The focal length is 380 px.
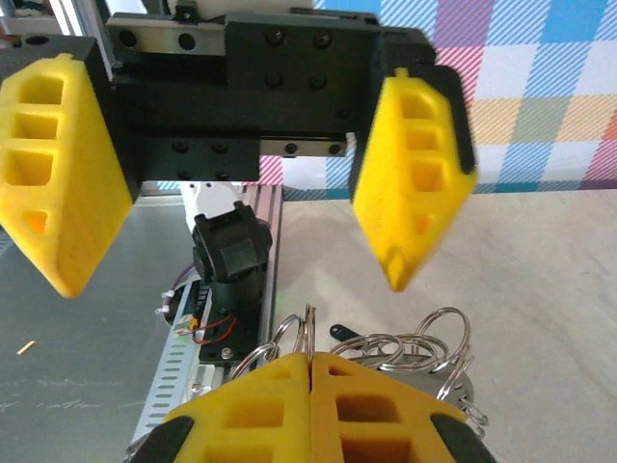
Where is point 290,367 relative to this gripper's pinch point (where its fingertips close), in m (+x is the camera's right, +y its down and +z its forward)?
(-0.004, -0.006, -0.011)

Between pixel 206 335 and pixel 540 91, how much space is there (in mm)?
683

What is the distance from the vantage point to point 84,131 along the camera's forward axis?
10.5 centimetres

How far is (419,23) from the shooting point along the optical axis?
1.947ft

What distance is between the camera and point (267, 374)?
7.9cm

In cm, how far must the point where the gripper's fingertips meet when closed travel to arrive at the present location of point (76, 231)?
7.2

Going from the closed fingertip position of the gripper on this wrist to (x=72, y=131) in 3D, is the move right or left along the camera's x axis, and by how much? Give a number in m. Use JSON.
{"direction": "left", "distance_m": 0.063}

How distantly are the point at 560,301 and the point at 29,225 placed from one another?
1.926ft

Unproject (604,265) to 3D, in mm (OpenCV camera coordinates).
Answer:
(442, 48, 551)

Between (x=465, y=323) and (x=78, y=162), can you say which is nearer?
(x=78, y=162)

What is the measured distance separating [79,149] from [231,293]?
0.370m

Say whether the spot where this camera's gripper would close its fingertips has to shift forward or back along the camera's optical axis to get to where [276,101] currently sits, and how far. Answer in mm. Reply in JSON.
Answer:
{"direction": "forward", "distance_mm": 49}

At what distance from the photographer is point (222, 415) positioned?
6.6 cm

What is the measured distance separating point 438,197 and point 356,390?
0.188ft

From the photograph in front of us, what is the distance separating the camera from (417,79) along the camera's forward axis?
4.61 inches

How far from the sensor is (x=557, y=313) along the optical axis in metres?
0.485

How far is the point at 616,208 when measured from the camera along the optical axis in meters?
0.663

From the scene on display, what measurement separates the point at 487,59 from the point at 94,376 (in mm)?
741

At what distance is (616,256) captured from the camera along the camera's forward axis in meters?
0.567

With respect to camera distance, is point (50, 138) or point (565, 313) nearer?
point (50, 138)

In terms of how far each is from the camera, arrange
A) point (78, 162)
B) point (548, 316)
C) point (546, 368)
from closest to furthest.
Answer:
point (78, 162) < point (546, 368) < point (548, 316)

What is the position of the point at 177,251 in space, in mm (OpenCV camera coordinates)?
(-206, 30, 619)

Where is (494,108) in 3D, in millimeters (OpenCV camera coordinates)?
(343, -224, 678)

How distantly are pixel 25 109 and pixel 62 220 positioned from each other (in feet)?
0.105

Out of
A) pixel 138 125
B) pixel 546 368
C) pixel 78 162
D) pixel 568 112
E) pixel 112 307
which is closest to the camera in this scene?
pixel 78 162

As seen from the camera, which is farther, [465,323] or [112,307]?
[112,307]

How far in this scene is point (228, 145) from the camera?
5.98 inches
